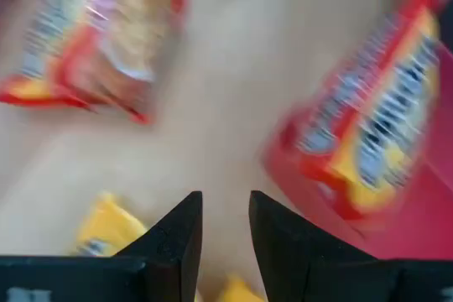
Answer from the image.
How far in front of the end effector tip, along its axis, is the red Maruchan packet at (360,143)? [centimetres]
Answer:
2.1 centimetres
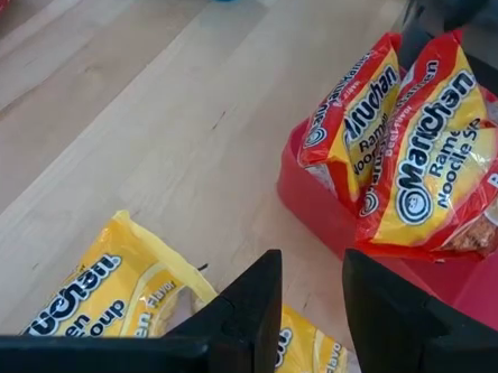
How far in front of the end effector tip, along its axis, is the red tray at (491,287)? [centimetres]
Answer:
15.0 centimetres
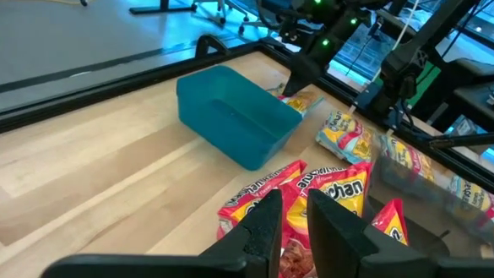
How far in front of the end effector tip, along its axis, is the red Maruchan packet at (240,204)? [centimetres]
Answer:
12.7 centimetres
